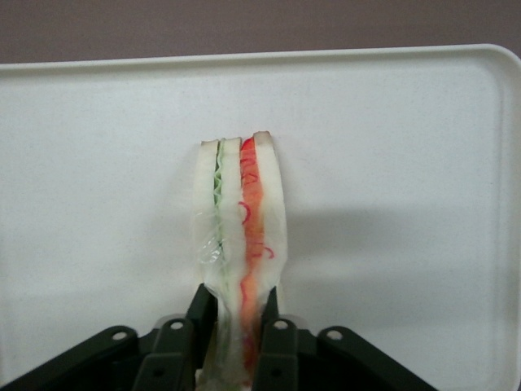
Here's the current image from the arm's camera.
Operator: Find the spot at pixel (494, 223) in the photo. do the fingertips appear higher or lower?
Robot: Lower.
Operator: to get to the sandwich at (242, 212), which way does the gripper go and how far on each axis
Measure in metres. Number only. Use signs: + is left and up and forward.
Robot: [-0.002, 0.048, -0.004]
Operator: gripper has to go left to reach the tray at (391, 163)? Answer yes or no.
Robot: No.
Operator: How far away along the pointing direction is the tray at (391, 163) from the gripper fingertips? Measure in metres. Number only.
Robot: 0.064
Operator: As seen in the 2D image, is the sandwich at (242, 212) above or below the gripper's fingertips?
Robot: Above.
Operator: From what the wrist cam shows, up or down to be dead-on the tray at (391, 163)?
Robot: up
